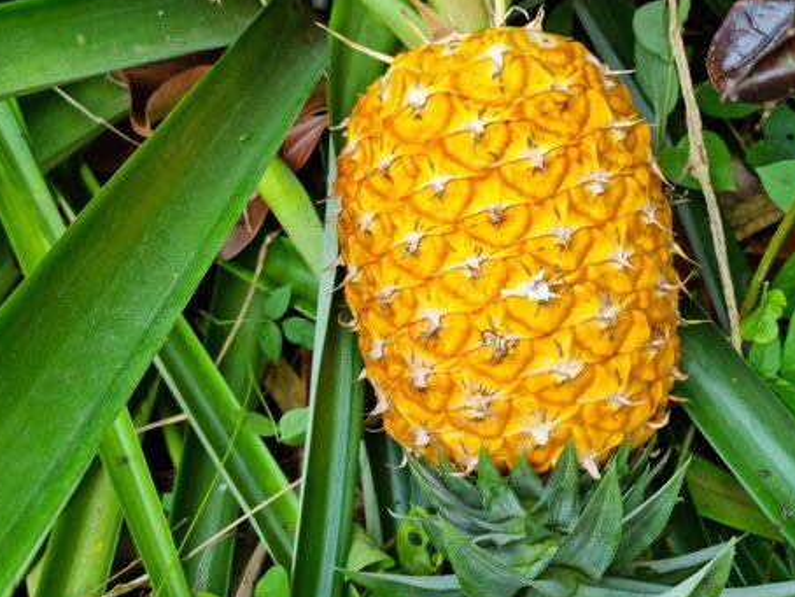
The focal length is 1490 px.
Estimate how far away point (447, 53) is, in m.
0.578
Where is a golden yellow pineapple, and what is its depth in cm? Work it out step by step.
Pixel: (508, 252)
Endpoints: (470, 35), (547, 466)
Size in the image = √((547 - 470)² + (466 - 35)²) = 438 px
Real size ≈ 16.6 cm
Distance from the camera = focal length × real size / size in the image = 1490 × 16.6 / 438 = 56.5 cm
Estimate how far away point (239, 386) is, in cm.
72.1
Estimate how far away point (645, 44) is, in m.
0.675
